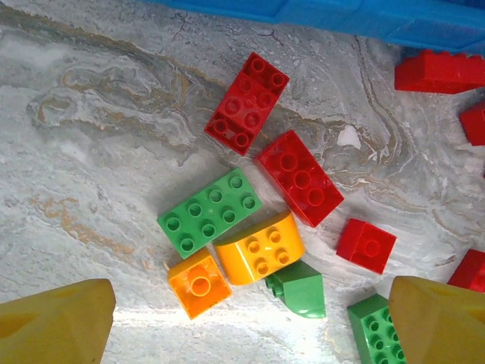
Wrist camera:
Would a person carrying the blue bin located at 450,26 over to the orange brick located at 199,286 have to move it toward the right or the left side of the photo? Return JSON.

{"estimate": "left"}

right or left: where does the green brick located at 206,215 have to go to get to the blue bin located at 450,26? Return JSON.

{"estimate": "right"}

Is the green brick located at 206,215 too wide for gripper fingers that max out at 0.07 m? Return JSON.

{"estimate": false}

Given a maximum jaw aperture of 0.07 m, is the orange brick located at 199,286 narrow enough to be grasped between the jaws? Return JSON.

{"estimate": true}

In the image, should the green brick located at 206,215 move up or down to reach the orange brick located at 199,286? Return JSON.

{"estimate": "down"}

